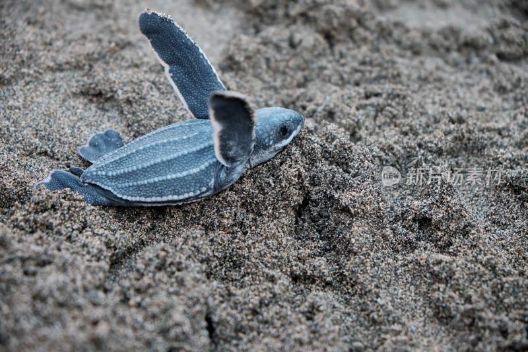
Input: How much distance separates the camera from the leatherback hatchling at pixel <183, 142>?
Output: 23.0 cm
